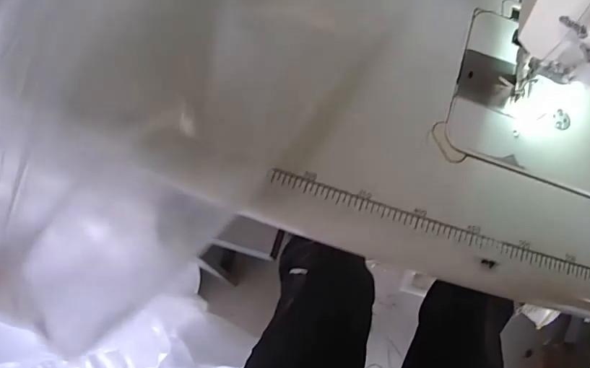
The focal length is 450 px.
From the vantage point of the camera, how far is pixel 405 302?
0.98 m

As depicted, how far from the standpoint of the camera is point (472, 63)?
0.41 m

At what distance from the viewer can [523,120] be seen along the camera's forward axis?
0.39 m

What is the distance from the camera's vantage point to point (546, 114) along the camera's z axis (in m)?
0.39

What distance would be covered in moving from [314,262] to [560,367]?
2.363 ft

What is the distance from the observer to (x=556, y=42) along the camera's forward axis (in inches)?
10.61

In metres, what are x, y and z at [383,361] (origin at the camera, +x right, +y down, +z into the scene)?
(0.196, 0.417, 0.968)

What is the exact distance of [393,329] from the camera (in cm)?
98.7

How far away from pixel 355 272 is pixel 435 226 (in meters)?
0.23

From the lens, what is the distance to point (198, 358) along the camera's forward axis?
0.93 m

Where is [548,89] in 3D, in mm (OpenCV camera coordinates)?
(259, -96, 396)

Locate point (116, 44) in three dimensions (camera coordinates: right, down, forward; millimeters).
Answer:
(-184, -136, 408)

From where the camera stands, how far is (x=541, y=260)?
1.142ft

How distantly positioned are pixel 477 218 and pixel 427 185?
0.05 meters

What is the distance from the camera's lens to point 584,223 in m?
0.35
